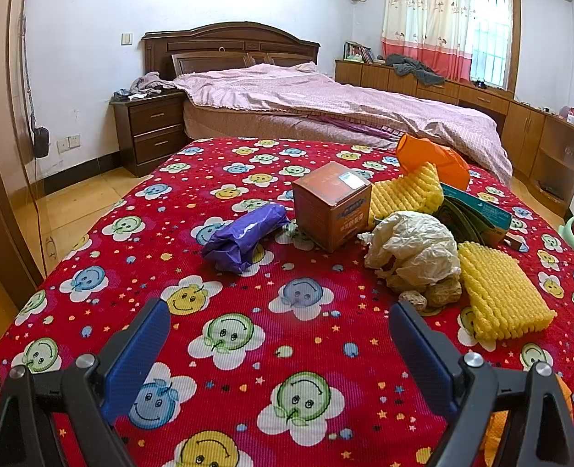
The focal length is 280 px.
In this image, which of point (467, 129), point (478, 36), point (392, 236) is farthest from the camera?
point (478, 36)

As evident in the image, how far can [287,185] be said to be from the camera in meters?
0.320

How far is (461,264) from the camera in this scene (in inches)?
6.82

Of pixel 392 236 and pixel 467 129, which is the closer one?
pixel 392 236

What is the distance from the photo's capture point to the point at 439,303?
163mm

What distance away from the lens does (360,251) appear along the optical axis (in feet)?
0.729

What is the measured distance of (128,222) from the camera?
238 mm

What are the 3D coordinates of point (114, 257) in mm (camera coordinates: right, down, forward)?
(-138, 21, 197)

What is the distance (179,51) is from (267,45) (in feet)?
3.146

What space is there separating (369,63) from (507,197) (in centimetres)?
348.0

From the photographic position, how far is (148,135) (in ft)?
5.139

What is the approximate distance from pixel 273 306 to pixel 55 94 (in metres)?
2.022

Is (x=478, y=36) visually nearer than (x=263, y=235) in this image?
No

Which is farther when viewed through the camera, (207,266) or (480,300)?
(207,266)

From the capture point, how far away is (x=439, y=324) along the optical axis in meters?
0.155

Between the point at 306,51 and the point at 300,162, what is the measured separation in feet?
9.900

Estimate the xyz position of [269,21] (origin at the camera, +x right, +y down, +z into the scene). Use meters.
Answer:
(-0.164, -2.083, 2.213)

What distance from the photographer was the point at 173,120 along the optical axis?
165.6 cm

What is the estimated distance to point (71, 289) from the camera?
160mm

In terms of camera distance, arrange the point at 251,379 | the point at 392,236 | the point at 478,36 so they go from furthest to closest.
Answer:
the point at 478,36
the point at 392,236
the point at 251,379

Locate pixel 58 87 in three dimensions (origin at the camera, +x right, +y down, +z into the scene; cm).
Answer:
(-147.2, -92.4, 118.2)

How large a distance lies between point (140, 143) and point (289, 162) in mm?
1563

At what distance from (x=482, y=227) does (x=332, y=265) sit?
0.431ft
